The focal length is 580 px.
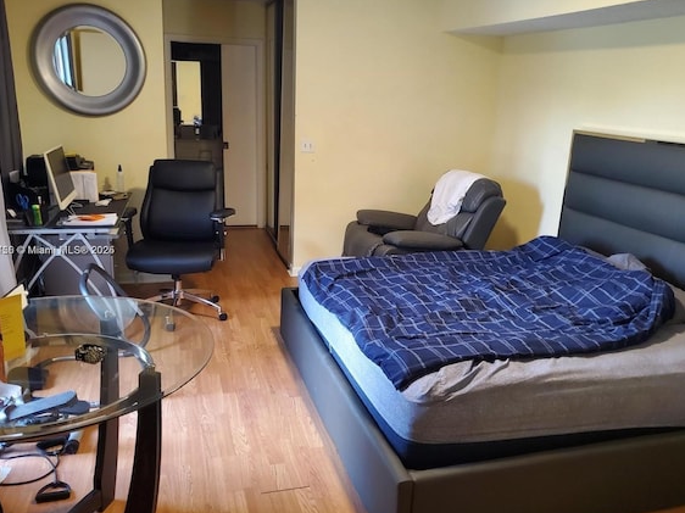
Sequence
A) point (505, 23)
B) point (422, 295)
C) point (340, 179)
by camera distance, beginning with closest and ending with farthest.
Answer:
1. point (422, 295)
2. point (505, 23)
3. point (340, 179)

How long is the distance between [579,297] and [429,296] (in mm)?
736

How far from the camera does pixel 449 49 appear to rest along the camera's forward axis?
4.75 m

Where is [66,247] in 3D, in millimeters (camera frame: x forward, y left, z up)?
(3594, 1705, 53)

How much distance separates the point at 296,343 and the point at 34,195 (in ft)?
5.92

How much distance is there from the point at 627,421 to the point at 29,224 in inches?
129

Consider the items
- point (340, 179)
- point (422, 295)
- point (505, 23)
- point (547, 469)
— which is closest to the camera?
point (547, 469)

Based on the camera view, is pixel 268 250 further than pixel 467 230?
Yes

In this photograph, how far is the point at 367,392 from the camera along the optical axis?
2295 mm

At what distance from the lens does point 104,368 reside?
81.5 inches

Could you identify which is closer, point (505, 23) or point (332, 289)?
point (332, 289)

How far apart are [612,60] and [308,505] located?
3.15 meters

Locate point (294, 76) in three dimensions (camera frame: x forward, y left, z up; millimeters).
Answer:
(4530, 377, 1415)

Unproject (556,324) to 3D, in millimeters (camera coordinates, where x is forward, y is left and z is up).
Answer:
(2587, -959, -306)

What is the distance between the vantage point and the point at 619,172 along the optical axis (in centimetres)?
346

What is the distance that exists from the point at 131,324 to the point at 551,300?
78.6 inches

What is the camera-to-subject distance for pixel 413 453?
6.63 ft

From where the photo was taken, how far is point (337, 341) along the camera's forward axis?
266cm

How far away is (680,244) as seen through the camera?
3.05 m

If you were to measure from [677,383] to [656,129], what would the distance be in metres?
1.69

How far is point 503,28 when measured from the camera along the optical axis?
13.7 feet

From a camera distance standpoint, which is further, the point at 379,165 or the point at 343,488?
the point at 379,165

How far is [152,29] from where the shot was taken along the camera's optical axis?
13.7ft
